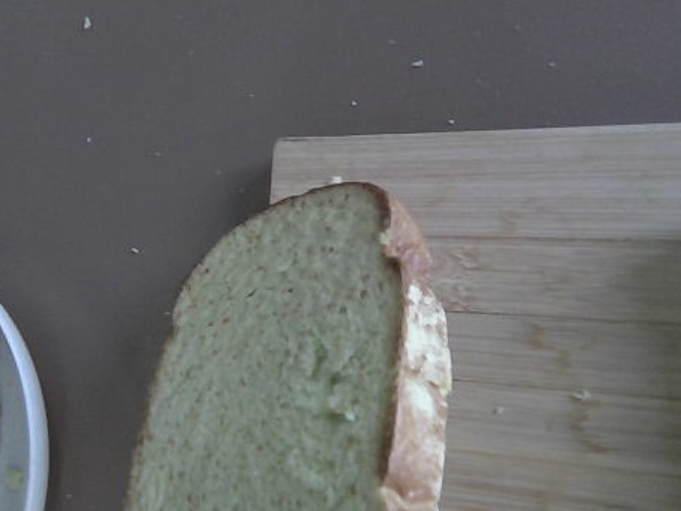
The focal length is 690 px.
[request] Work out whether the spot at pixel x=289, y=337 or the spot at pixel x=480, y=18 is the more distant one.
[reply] The spot at pixel x=480, y=18, by depth.
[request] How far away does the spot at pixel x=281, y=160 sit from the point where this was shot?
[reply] About 26.5 cm.
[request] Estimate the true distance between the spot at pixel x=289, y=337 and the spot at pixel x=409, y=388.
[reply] ~3.7 cm
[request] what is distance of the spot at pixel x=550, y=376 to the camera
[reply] Roughly 22.2 cm from the viewpoint.
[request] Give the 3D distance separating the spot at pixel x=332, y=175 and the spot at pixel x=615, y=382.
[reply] About 12.0 cm, straight-line.
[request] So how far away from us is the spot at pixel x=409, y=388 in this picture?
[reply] It's 14.4 cm away.
